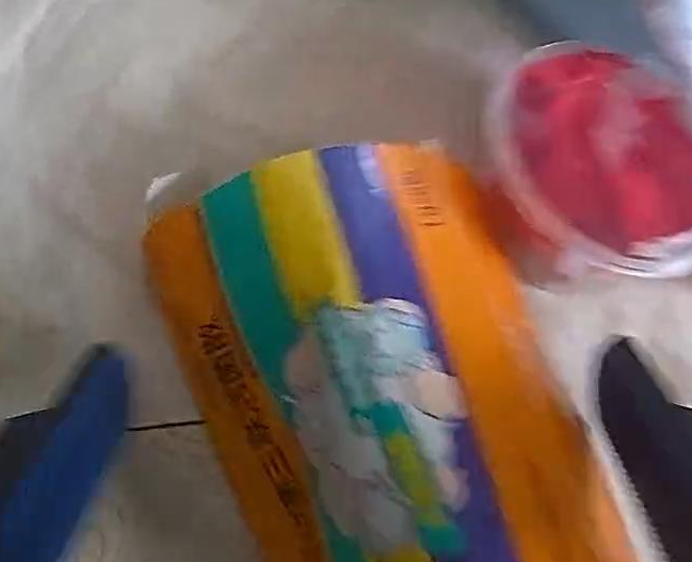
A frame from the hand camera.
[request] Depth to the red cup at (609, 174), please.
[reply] Around 5.0 inches
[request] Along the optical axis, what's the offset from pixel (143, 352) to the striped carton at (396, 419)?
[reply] Around -1.3 inches
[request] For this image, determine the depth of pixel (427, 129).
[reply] Around 6.2 inches
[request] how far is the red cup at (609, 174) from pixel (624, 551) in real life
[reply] Around 2.9 inches
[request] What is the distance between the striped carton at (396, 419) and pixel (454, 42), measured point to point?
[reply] Around 4.3 inches
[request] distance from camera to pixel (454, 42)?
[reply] Around 6.6 inches
